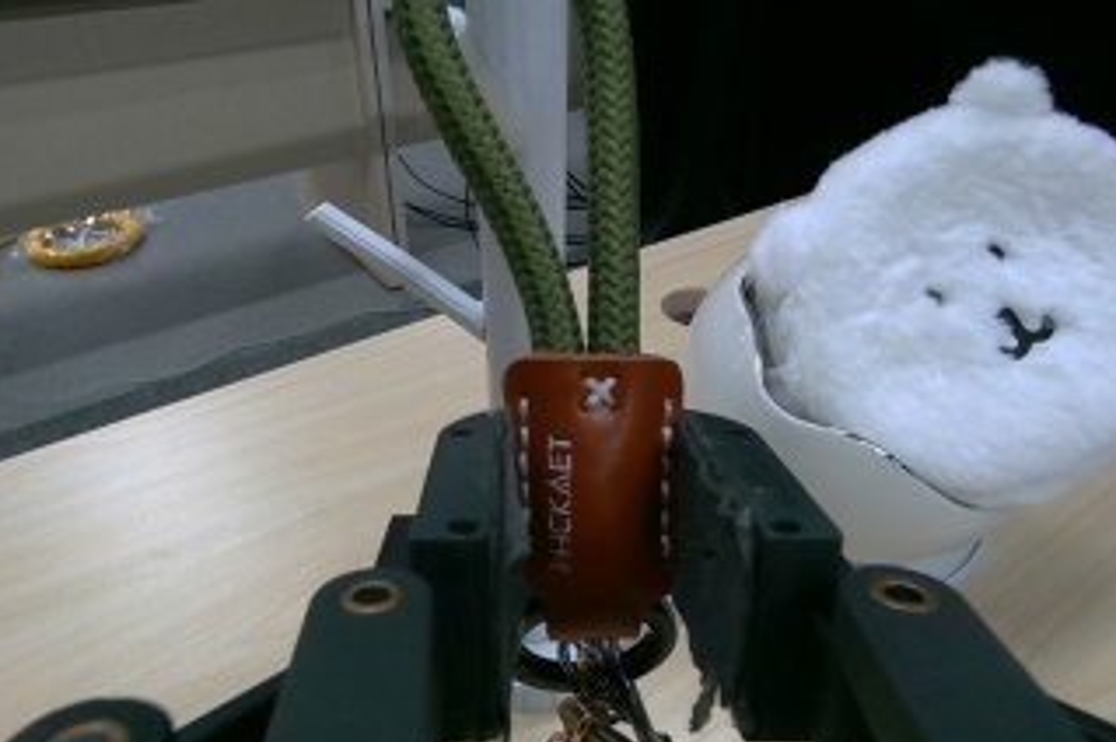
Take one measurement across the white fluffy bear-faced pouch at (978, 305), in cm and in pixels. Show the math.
Actual size ≈ 12.4 cm
Endpoints: (854, 151), (1105, 461)
Size in pixels = √((1105 - 854)² + (461 - 151)²) = 399 px
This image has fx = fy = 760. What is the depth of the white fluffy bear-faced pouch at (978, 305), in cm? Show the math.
Distance from the camera = focal length · actual size / size in pixels = 760 · 12.4 / 399 = 23.6 cm
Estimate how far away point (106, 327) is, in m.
1.673
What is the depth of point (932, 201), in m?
0.248
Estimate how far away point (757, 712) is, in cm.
7.6
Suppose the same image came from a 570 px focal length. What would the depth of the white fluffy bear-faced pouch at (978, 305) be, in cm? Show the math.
Distance from the camera = focal length · actual size / size in pixels = 570 · 12.4 / 399 = 17.7 cm
